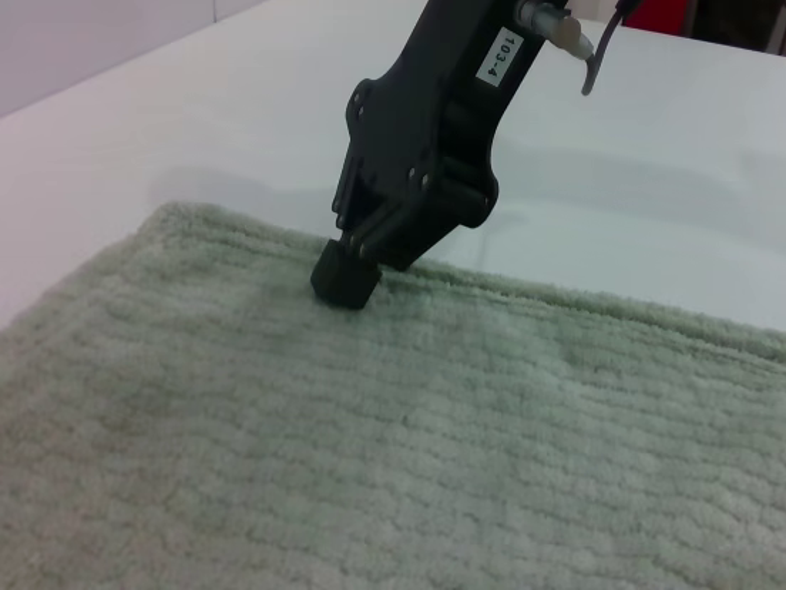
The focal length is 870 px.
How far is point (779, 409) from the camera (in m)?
0.286
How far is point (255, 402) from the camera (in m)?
0.269
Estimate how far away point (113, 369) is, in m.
0.275
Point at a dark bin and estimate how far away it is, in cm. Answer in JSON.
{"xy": [739, 7], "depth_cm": 254.1}
